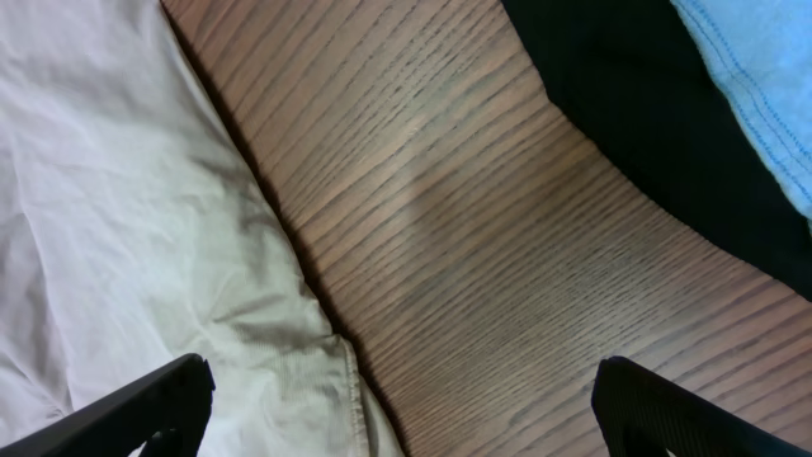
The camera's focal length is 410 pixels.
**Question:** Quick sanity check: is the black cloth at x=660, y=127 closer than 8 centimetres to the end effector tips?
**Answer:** No.

